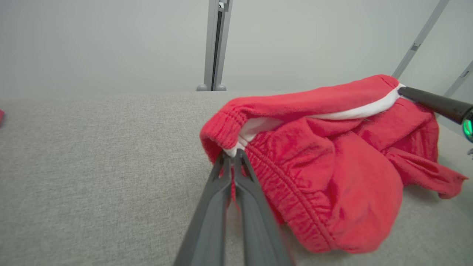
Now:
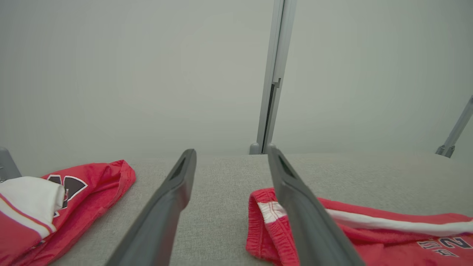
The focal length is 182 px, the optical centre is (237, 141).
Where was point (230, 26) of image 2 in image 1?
out of view
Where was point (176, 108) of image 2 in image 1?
[88, 32]
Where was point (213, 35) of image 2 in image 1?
out of view
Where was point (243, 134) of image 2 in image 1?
[187, 72]
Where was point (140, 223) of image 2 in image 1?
on the gripper
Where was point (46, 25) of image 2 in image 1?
out of view
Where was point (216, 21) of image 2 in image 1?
out of view
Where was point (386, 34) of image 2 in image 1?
out of view
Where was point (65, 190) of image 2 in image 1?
out of view
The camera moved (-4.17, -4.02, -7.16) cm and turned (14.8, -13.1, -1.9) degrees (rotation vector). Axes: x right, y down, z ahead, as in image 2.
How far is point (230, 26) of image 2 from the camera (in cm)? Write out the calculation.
In image 1: out of view, so can't triangulate
Depth by eye ≈ 56.5 cm
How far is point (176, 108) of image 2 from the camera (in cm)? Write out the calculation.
In image 1: (88, 32)
Lens distortion: too large to triangulate
Depth by eye ≈ 65.3 cm
